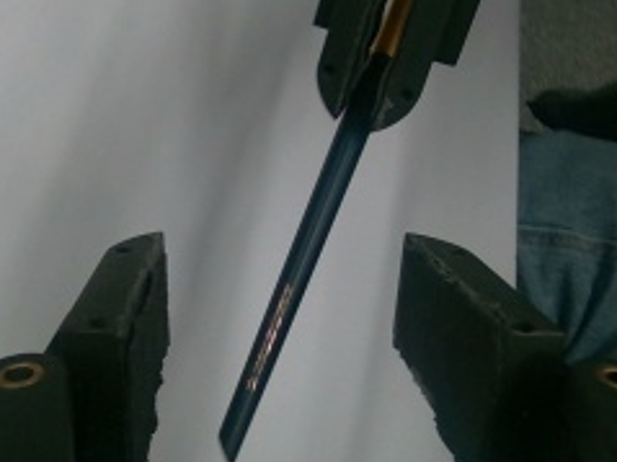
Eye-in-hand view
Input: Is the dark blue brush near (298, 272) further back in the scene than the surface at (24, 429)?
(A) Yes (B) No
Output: A
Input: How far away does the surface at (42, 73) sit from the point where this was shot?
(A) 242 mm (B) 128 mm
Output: A
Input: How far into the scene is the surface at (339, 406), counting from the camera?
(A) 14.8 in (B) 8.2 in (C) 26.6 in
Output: B
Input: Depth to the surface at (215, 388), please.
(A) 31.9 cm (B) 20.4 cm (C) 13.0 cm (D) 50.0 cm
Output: B
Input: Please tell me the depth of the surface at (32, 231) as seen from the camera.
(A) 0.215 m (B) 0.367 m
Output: A
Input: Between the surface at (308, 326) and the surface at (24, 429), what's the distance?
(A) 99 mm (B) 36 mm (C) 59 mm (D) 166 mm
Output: D
